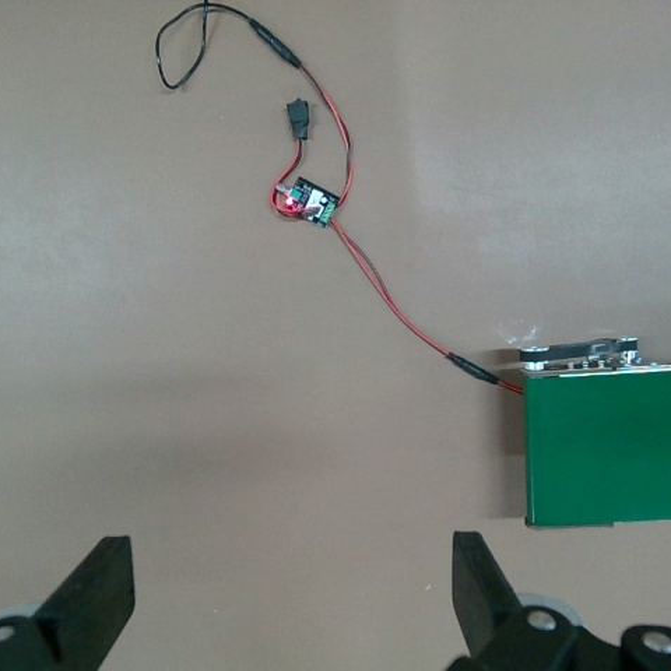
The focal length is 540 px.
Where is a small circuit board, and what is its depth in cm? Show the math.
Location: (308, 199)
Endpoints: (291, 191), (331, 213)
Apparent size = √((331 - 291)² + (213 - 191)²) = 46 px
Actual size ≈ 4.8 cm
Distance = focal length × actual size / apparent size = 540 × 4.8 / 46 = 56.3 cm
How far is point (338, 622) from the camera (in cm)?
62.5
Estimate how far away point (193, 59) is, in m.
0.559
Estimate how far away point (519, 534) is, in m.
0.602
